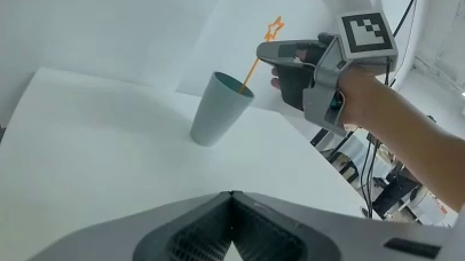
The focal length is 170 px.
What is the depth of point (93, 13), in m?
0.24
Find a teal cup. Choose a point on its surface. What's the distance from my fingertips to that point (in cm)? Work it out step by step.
Where the fingertips would meet: at (236, 191), depth ≈ 11.0 cm
Teal cup: at (220, 109), depth ≈ 27.2 cm
Forward = object depth − fingertip depth = 27.2 − 11.0 = 16.2 cm
Right of the fingertips ≈ -1.5 cm
Down from the fingertips ≈ -5.7 cm
Distance = √(forward² + right² + down²) = √(16.2² + (-1.5)² + (-5.7)²) = 17.2 cm
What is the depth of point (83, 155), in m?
0.17
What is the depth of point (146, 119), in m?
0.29
